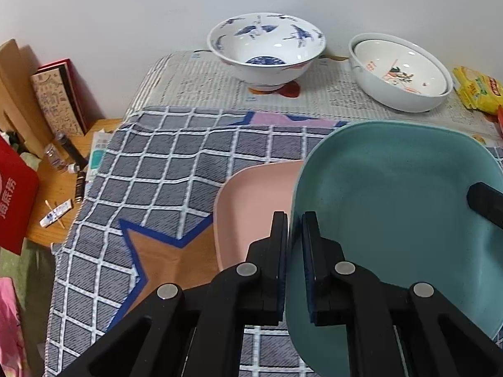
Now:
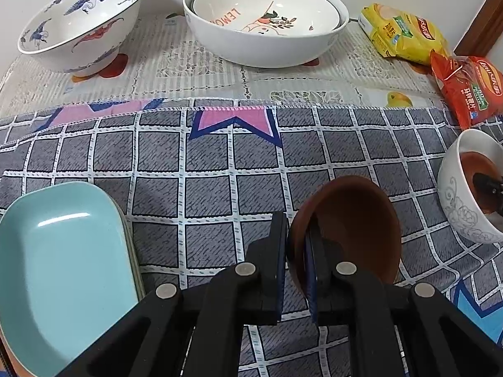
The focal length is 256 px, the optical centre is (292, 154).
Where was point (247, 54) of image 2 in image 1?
[398, 102]
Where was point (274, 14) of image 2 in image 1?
[398, 69]
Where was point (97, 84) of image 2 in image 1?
[281, 100]
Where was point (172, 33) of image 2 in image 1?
[328, 72]
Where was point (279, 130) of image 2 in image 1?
hidden
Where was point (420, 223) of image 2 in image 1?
hidden
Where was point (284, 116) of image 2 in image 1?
hidden
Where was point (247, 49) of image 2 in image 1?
[400, 99]
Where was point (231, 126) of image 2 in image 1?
hidden
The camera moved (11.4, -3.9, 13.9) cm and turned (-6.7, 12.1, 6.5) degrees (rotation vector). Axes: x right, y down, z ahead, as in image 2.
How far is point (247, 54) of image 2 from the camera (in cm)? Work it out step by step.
Match in image 1: (398, 102)
Lens distortion: too large to triangulate
Depth: about 22.9 cm
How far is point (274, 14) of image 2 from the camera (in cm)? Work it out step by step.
Match in image 1: (398, 69)
Lens distortion: too large to triangulate
Depth: about 32.6 cm
